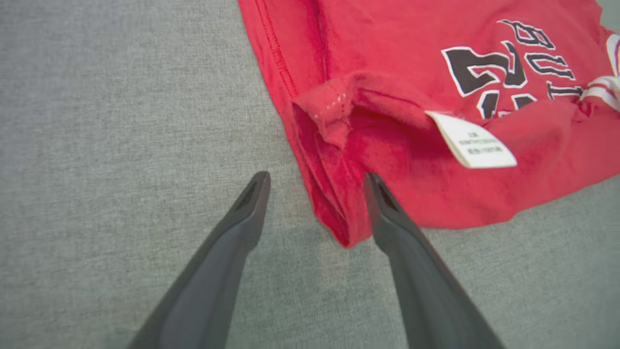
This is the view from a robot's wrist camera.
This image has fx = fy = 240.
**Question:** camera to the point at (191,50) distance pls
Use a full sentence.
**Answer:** The point at (191,50) lies at roughly 5.6 inches from the camera.

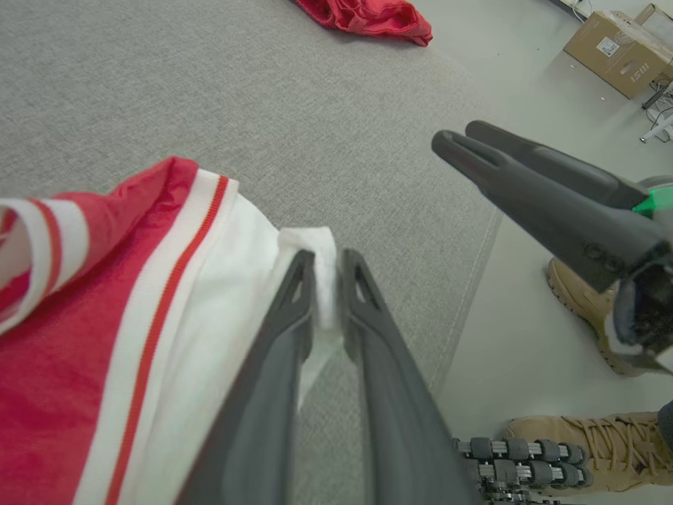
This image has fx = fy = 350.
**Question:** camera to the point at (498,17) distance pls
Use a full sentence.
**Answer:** The point at (498,17) lies at roughly 74.0 inches from the camera.

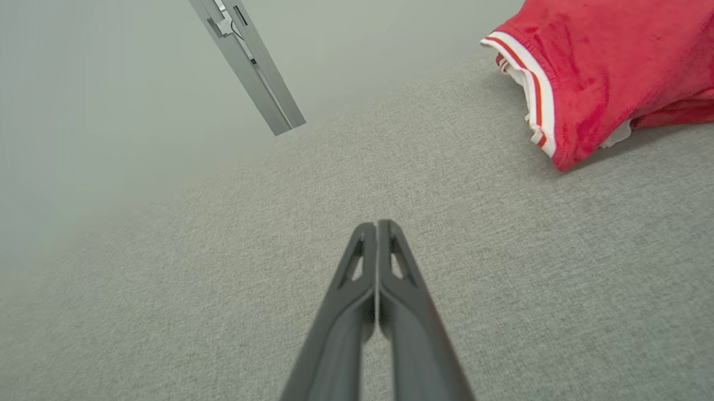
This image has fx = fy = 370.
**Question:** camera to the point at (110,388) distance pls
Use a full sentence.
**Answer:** The point at (110,388) lies at roughly 9.5 inches from the camera.

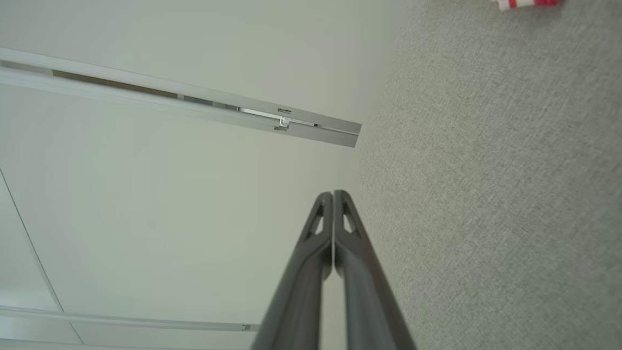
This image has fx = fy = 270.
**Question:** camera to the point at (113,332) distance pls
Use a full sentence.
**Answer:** The point at (113,332) lies at roughly 42.8 inches from the camera.

